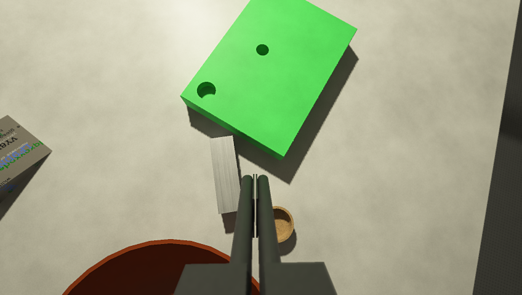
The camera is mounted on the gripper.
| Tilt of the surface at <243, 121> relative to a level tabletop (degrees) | 0° |
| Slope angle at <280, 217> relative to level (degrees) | 0° |
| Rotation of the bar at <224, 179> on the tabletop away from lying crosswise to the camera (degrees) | 81° |
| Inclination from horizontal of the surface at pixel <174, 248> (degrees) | 58° |
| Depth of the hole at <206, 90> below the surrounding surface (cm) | 0.9 cm |
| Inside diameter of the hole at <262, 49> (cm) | 1.3 cm |
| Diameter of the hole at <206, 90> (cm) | 1.8 cm |
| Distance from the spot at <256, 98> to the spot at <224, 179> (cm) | 8.3 cm |
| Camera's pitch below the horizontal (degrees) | 78° |
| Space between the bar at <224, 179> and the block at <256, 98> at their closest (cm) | 0.6 cm |
